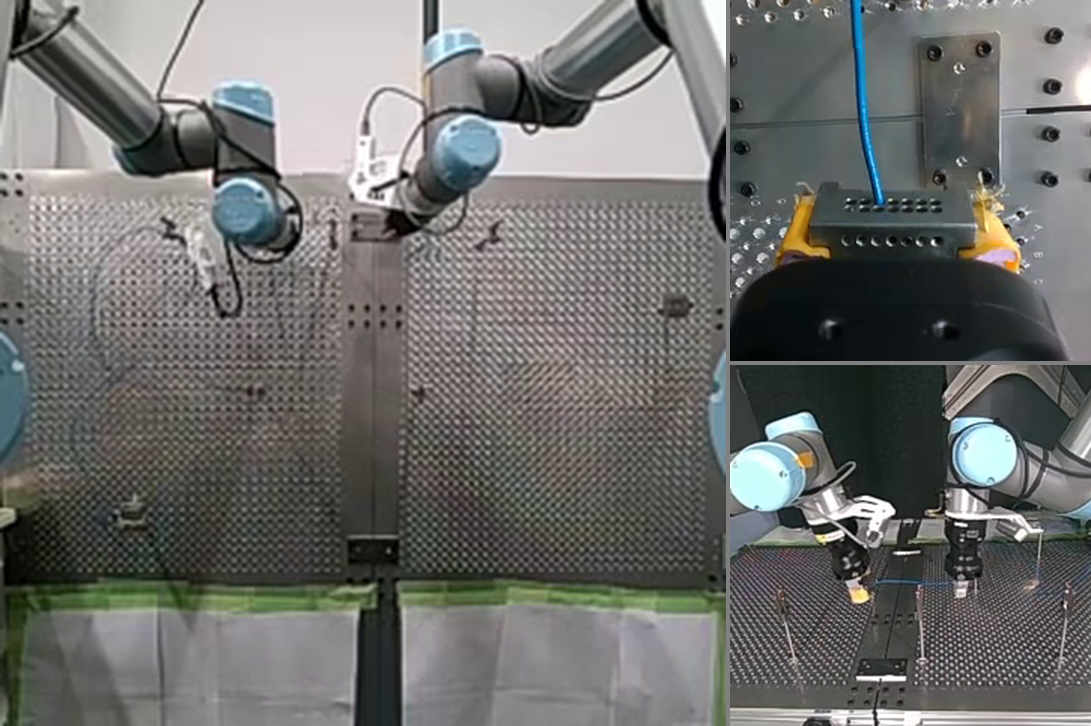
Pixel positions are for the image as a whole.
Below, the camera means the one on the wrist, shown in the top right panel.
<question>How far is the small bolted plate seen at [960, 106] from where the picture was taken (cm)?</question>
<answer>30 cm</answer>
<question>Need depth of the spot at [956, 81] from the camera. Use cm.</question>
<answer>30 cm</answer>
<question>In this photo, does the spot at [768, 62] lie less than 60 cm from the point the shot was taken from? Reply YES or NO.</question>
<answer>YES</answer>
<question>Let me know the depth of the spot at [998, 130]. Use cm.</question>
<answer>30 cm</answer>
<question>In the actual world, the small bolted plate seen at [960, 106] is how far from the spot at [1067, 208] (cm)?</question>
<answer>10 cm</answer>
